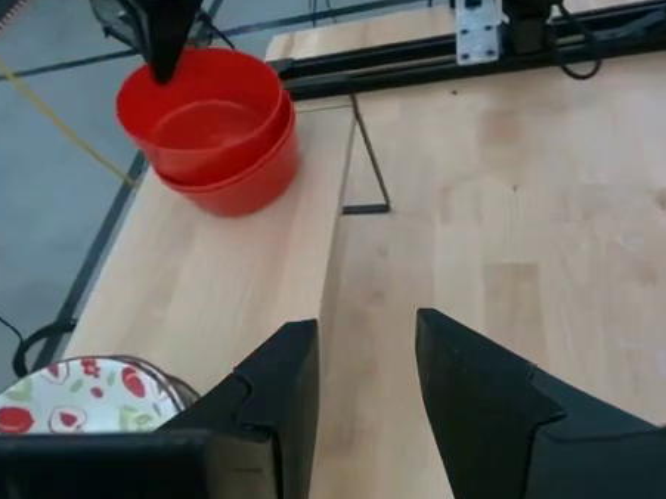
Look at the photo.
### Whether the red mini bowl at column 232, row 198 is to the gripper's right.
no

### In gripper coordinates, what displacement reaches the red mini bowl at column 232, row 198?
7.3 cm to the left / 3.5 cm down / 24.7 cm forward

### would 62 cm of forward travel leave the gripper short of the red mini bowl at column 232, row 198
no

